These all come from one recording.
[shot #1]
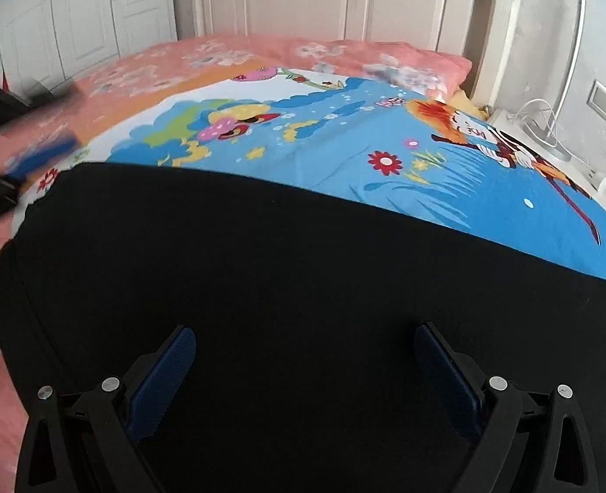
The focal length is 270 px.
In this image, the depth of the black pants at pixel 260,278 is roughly 13.6cm.
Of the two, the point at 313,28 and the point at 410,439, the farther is the point at 313,28.
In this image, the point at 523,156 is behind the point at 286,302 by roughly 14.2cm.
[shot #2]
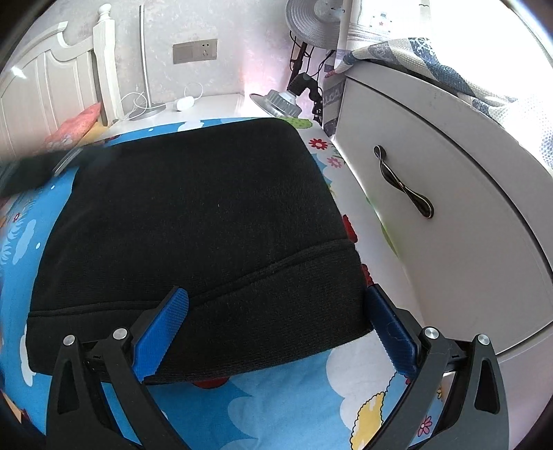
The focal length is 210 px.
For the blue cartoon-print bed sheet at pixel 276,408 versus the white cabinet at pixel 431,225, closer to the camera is the blue cartoon-print bed sheet.
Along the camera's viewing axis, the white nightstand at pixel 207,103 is 61.0cm out.
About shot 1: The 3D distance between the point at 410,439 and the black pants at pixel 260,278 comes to 10.6cm.
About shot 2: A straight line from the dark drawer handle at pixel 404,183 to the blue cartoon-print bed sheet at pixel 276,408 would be 24.3cm long.
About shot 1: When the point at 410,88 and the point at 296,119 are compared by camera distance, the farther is the point at 410,88.
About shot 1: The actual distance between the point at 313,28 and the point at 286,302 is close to 102.4cm.
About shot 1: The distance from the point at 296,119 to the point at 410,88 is 25.4cm.
